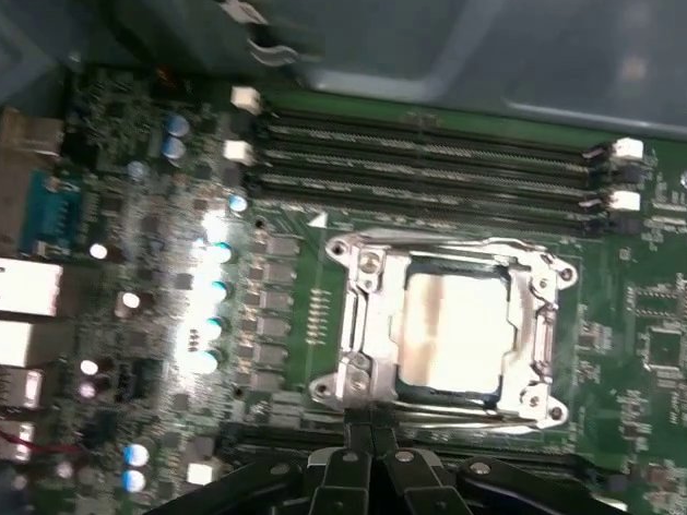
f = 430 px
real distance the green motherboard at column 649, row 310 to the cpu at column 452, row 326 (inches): 3.5
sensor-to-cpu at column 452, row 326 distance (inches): 6.6
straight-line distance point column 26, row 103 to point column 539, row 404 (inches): 8.7
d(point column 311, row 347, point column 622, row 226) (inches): 5.1
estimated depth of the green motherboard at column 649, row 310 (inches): 7.1
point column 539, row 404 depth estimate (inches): 6.6
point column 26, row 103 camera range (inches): 5.9
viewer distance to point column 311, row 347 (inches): 6.8
